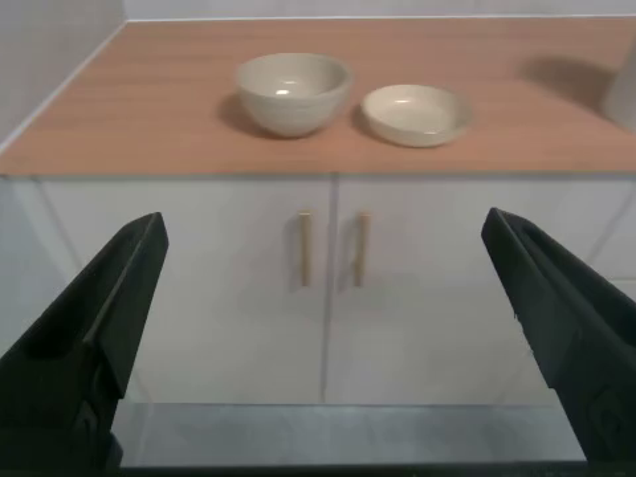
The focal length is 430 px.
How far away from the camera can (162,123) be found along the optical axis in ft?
1.805

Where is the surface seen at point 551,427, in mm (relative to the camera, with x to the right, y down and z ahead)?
(558, 452, 1046)

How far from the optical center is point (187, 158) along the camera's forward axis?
0.492 m

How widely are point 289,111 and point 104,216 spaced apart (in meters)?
0.289

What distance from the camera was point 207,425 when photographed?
1024mm

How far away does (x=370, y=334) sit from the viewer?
2.604 ft

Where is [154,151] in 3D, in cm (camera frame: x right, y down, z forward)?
(-19.3, -10.3, 50.0)

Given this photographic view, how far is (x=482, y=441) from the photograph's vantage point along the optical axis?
1.018 m

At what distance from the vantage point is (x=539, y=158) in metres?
0.515

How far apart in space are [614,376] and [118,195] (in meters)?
0.555

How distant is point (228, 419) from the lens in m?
1.037

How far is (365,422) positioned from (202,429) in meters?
0.394

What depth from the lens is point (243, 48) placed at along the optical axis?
78.0cm

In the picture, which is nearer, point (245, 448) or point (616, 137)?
point (616, 137)

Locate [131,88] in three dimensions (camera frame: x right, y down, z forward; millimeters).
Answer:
(-280, -227, 635)

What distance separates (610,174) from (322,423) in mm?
800

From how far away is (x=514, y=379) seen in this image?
3.045 ft

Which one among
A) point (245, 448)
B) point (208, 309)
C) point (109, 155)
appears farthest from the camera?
point (245, 448)

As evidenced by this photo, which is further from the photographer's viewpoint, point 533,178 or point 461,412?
point 461,412

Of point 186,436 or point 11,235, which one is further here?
point 186,436

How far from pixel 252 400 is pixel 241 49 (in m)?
0.750

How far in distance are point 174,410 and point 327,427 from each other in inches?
15.02

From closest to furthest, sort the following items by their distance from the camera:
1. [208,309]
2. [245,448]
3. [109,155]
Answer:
[109,155] < [208,309] < [245,448]
